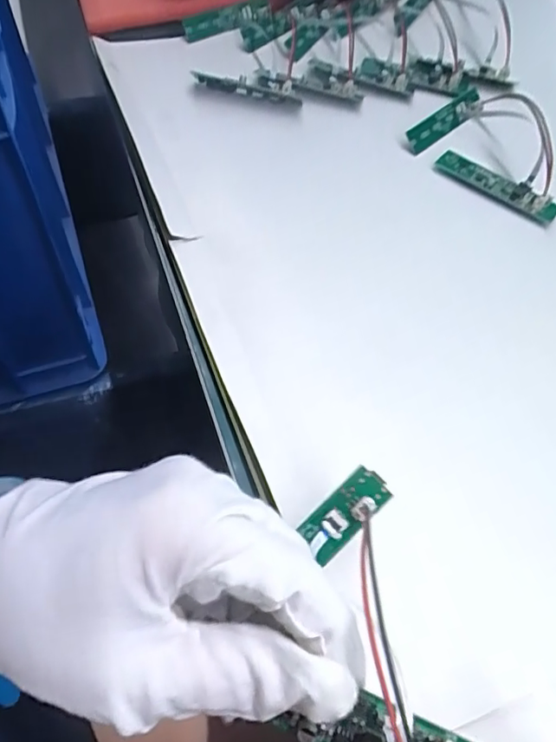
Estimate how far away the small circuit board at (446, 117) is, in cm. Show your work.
Endpoints: (407, 146), (479, 96)
Actual size ≈ 6.4 cm
Apparent size = sqrt((479 - 407)^2 + (146 - 96)^2) = 88 px
Focal length ≈ 520 px
Depth = focal length * actual size / apparent size = 520 * 6.4 / 88 = 37.8 cm
